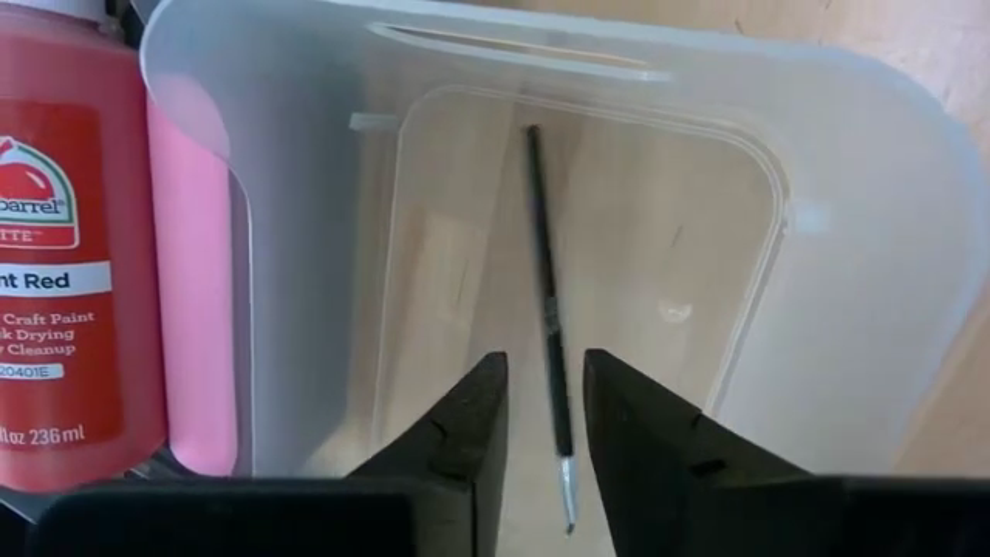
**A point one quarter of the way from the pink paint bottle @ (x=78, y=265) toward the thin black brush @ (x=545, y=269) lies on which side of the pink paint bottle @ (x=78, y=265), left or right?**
right

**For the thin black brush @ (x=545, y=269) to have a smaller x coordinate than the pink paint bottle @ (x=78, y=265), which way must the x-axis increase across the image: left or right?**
left

